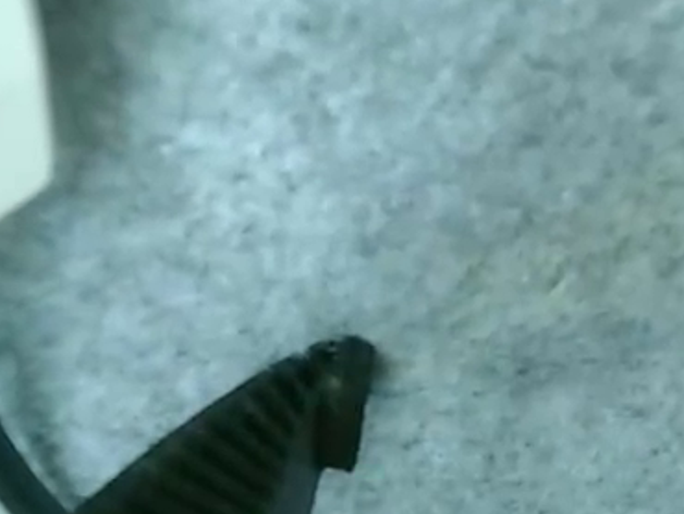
does the camera sit more than 5.9 centimetres from the surface at (167, 226)
Options: No | Yes
-> Yes
Depth of the surface at (169, 322) from the viewer?
Options: 14.3 centimetres | 10.0 centimetres | 7.0 centimetres | 4.9 centimetres
-> 10.0 centimetres
How far is the surface at (485, 429) from me, looking through this camera?
Options: 106.9 centimetres | 12.5 centimetres | 25.6 centimetres | 52.3 centimetres
-> 12.5 centimetres
In three-dimensional space, how far apart are the surface at (437, 335) and the surface at (169, 322)?
Options: 3.4 centimetres | 8.1 centimetres | 5.3 centimetres
-> 3.4 centimetres
Is the surface at (61, 111) more remote from the camera than the surface at (437, 335)?
Options: Yes | No
-> No
Range to the surface at (585, 313)?
Options: 5.6 centimetres | 11.2 centimetres
-> 11.2 centimetres
So how far away from us is the surface at (176, 446) in this picture?
Options: 9.5 centimetres | 14.4 centimetres
-> 9.5 centimetres
